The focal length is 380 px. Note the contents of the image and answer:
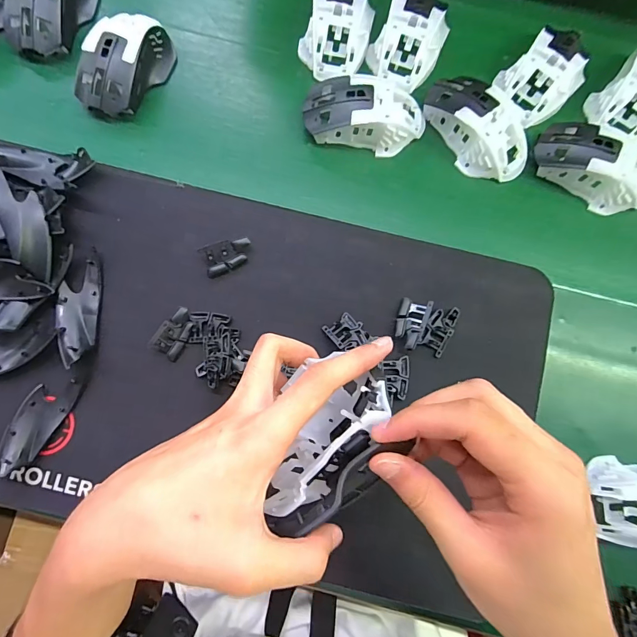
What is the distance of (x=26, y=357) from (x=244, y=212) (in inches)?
8.80

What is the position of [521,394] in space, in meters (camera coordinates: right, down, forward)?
(0.167, 0.065, 0.330)

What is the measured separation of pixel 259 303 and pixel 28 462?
231 mm

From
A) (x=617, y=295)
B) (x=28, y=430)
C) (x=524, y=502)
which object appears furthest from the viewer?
(x=617, y=295)

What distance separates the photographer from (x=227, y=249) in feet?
1.071

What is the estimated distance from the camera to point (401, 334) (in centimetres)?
33.0

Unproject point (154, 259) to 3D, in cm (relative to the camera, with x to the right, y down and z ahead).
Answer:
(-14.8, -5.2, 33.0)

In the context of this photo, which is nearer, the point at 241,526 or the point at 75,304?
the point at 241,526

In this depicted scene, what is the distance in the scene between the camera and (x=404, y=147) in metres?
0.386

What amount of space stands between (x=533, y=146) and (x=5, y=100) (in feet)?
1.715

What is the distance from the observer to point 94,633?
7.67 inches

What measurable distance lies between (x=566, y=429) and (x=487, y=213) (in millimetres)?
206

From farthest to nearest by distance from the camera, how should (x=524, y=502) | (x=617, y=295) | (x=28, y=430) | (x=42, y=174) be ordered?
(x=617, y=295)
(x=42, y=174)
(x=28, y=430)
(x=524, y=502)

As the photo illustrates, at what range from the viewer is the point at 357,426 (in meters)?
0.199

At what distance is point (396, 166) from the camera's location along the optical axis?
1.259 feet

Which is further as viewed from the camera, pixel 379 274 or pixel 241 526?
pixel 379 274

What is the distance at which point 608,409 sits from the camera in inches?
13.77

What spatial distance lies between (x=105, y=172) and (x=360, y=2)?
28.9 centimetres

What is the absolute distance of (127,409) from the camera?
0.997 ft

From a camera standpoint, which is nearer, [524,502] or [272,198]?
[524,502]

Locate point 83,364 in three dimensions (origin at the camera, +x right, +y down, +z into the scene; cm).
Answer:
(-20.0, 3.9, 30.4)

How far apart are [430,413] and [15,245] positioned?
0.342 m

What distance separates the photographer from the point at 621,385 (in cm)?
35.4
